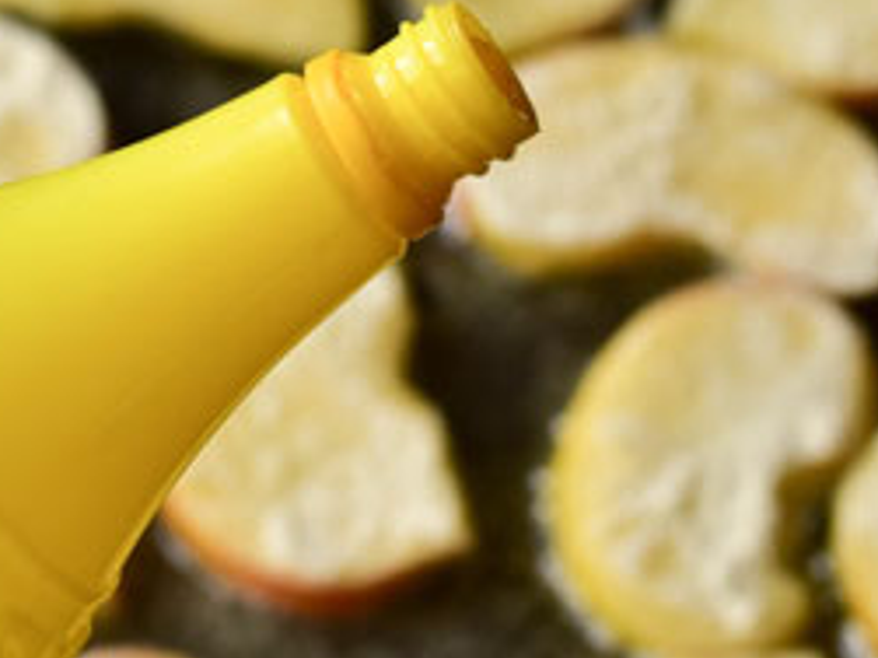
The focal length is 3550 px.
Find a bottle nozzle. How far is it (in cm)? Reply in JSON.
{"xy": [421, 113], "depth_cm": 33.5}
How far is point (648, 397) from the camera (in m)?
0.475
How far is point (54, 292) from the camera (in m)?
0.350
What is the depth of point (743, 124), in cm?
49.6
